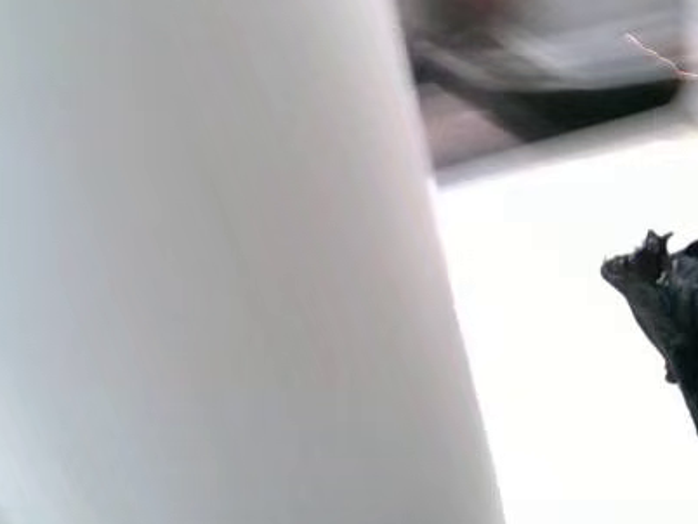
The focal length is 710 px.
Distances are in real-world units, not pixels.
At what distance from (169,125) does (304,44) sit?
0.010 metres

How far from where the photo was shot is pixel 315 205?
0.156ft

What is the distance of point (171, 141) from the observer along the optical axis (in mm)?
42

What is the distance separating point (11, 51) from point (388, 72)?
2.7 cm

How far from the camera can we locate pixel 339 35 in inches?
1.87

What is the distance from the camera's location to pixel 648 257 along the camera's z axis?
3.70 inches

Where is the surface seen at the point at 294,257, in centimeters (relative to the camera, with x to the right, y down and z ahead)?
(-0.4, 0.0, 4.8)

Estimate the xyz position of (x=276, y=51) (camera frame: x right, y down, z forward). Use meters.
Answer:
(-0.004, -0.013, 0.044)

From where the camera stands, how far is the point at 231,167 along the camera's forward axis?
4.4cm

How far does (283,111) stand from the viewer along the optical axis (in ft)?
0.149

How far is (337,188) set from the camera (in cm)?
4.8

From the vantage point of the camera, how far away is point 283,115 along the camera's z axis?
45 millimetres

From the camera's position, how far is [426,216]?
0.186ft

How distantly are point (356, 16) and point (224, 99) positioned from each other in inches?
0.48

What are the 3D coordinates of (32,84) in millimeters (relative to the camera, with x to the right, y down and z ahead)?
(-22, -13, 51)
